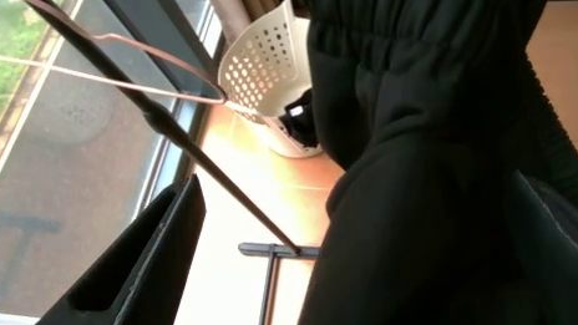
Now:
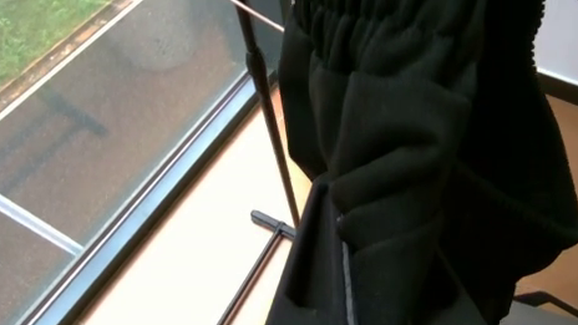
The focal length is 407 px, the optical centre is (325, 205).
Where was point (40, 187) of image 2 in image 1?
[35, 288]
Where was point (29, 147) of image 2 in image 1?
[5, 257]
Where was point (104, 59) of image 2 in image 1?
[40, 139]
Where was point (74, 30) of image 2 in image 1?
out of view
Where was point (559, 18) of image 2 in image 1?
out of view
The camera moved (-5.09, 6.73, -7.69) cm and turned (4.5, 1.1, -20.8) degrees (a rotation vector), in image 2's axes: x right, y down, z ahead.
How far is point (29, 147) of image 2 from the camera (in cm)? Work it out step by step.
In image 1: (5, 257)
Lens distortion: small
Without the rotation = (5, 257) rotated by (-4.5, -1.1, 20.8) degrees = (-12, 169)
Disparity in x = -12 - 29 = -41 px
Pixels from centre = -12 - 325 = -337 px
Depth = (focal length × move right - pixels from centre × move ahead) / disparity = (407 × (-5.09) - (-337) × (-7.69)) / (-41) = (-2071.63 - 2591.53) / (-41) = -4663.16 / (-41) = 113.7 cm
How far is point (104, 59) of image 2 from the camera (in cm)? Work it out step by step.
In image 1: (40, 139)
Lens distortion: small
Without the rotation = (40, 139) rotated by (-4.5, -1.1, 20.8) degrees = (70, 73)
Disparity in x = 70 - 104 = -34 px
Pixels from centre = 70 - 325 = -255 px
Depth = (focal length × move right - pixels from centre × move ahead) / disparity = (407 × (-5.09) - (-255) × (-7.69)) / (-34) = (-2071.63 - 1960.95) / (-34) = -4032.58 / (-34) = 118.6 cm
